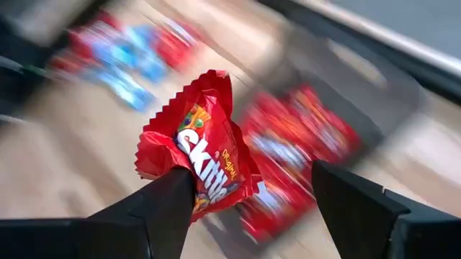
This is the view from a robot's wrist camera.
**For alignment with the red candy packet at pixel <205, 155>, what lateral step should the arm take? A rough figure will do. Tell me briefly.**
Probably 0.02 m left.

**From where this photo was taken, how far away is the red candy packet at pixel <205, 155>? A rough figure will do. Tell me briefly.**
I'd estimate 0.10 m.

